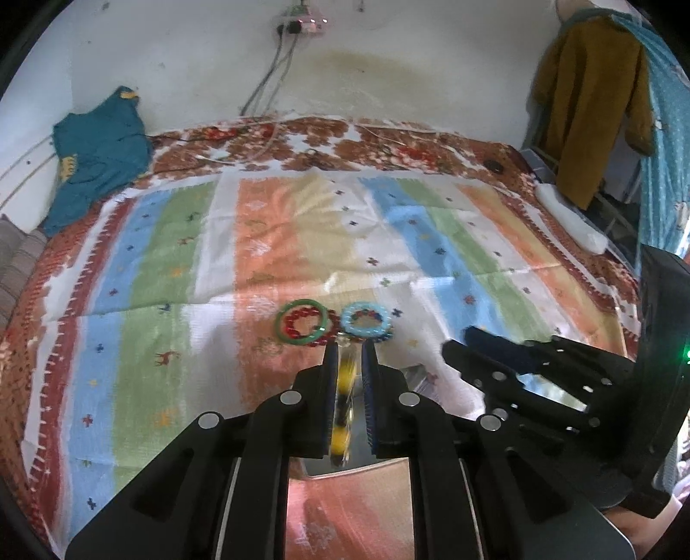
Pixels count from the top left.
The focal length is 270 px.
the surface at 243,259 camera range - 414 mm.
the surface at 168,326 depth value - 298 mm.
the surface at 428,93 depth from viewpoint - 841 mm.
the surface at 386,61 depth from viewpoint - 719 mm.
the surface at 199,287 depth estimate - 356 mm.
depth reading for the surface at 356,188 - 630 mm.
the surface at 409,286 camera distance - 416 mm.
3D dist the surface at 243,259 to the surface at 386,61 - 896 mm.
